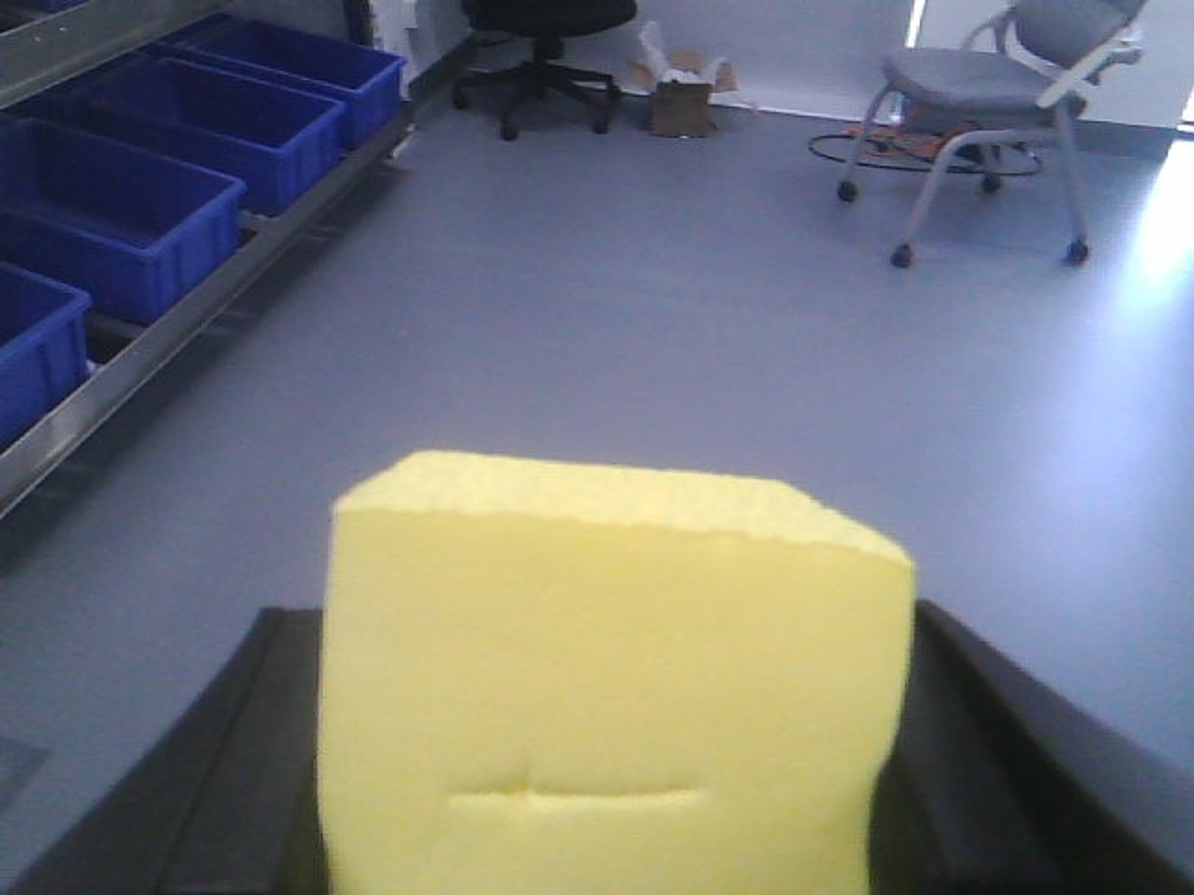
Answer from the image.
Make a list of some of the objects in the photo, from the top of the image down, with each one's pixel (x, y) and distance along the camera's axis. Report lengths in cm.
1. gray chair: [1015, 81]; 243.4 cm
2. blue plastic bin: [368, 81]; 237.9 cm
3. cardboard box: [681, 84]; 317.2 cm
4. blue plastic bin: [278, 140]; 231.0 cm
5. blue plastic bin: [137, 230]; 193.9 cm

